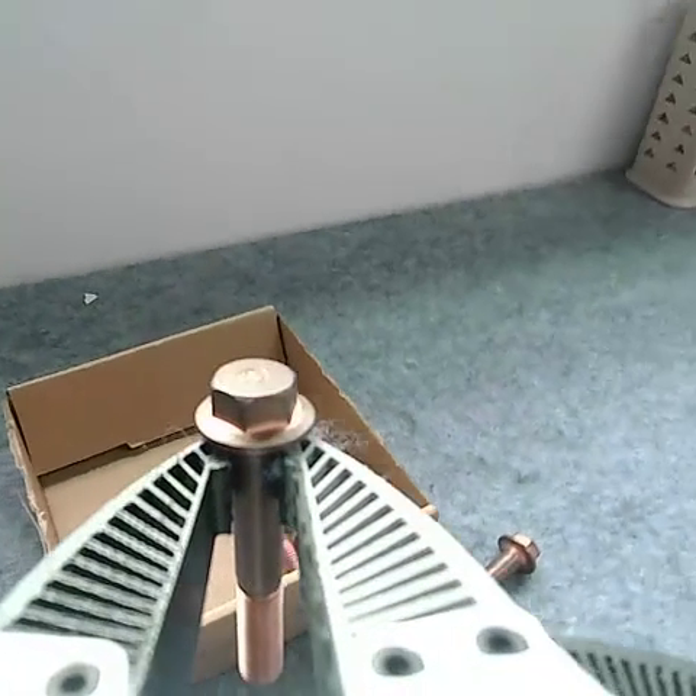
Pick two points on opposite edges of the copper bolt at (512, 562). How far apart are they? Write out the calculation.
True size: about 2.2 cm
Endpoints: (506, 578), (525, 535)
Size in pixels = sqrt((525 - 506)^2 + (578 - 535)^2) = 47 px
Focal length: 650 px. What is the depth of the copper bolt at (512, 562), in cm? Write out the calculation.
Depth = focal length * true size / size in pixels = 650 * 2.2 / 47 = 30.4 cm
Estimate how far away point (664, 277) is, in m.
0.500
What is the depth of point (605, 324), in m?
0.457
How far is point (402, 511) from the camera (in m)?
0.099
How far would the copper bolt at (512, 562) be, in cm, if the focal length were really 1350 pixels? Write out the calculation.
Depth = focal length * true size / size in pixels = 1350 * 2.2 / 47 = 63.2 cm
